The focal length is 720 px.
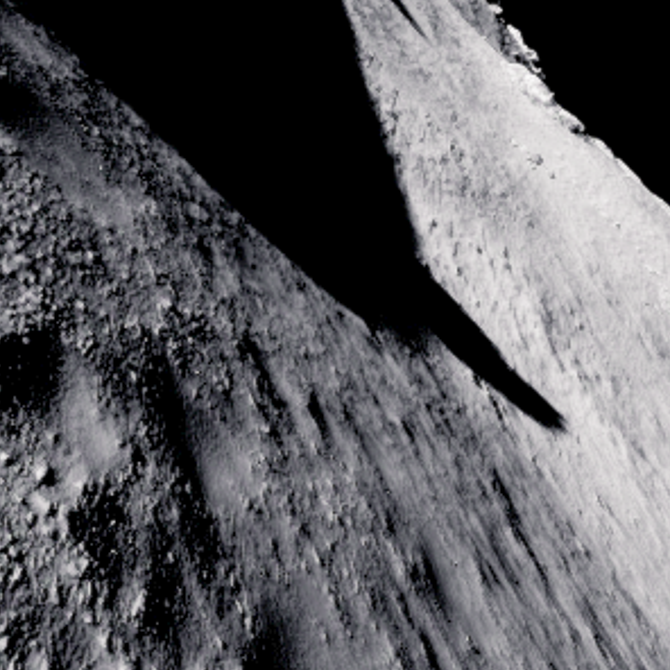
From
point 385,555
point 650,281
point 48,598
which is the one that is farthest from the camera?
point 650,281

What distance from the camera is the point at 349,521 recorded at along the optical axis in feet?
20.5

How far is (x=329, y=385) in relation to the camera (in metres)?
8.62

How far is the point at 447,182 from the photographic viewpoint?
127 feet

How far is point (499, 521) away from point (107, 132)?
9609 mm

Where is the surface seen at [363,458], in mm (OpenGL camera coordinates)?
(302, -1245, -7926)

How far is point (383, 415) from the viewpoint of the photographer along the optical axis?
10.5 m

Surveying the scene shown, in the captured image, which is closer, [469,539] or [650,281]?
[469,539]

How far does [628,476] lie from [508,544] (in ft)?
66.5

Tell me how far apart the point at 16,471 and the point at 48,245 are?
172 cm

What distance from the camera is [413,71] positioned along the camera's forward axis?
163 feet

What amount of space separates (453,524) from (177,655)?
7065 mm

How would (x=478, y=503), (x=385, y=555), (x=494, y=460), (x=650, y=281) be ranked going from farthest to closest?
(x=650, y=281) > (x=494, y=460) > (x=478, y=503) > (x=385, y=555)

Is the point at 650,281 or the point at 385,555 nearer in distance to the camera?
the point at 385,555

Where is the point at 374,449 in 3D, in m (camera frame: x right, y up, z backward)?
(0.46, -1.26, -8.65)

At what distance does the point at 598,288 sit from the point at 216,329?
1954 inches

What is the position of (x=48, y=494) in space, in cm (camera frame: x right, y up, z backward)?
(-117, -63, -308)

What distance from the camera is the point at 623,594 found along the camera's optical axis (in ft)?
63.2

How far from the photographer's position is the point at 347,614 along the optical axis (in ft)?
16.6

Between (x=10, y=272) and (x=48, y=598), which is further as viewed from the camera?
(x=10, y=272)

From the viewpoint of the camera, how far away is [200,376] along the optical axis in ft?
17.0

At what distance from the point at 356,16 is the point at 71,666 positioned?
46.7 metres

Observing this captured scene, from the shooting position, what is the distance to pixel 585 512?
22758mm
